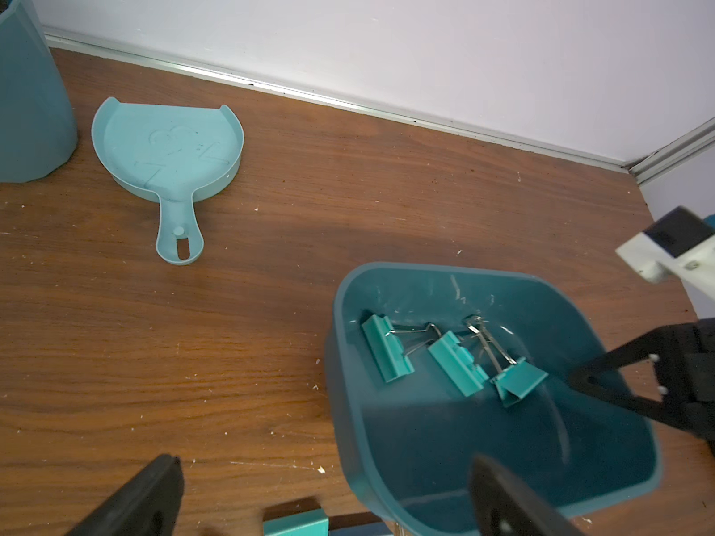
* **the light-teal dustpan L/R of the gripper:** left
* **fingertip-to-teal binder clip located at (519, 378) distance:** 26.8cm
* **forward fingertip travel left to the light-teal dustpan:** 28.8cm
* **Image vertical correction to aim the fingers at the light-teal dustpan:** up
